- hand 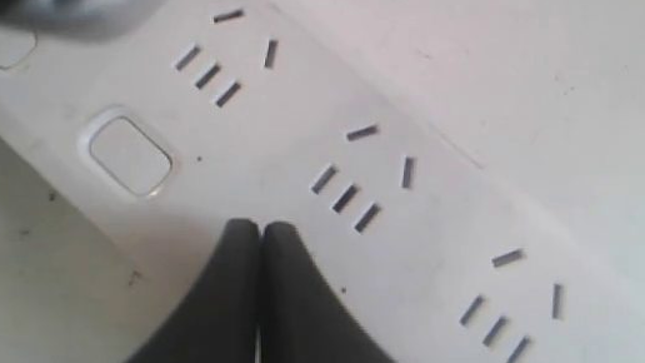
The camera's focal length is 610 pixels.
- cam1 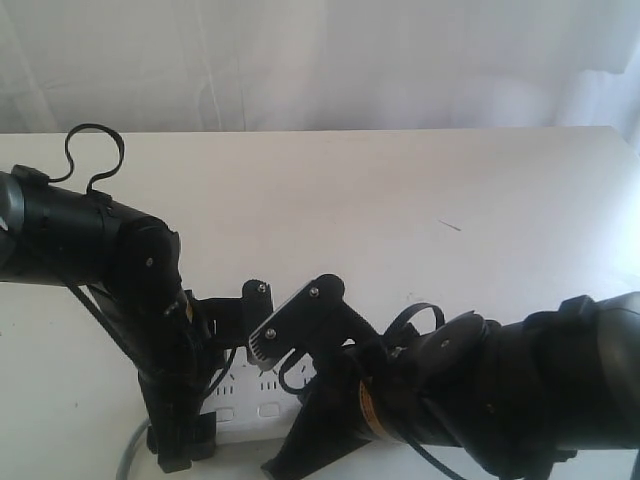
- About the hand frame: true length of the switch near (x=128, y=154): 1.9 cm
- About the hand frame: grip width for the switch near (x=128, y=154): 1.1 cm
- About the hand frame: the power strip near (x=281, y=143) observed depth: 14.4 cm
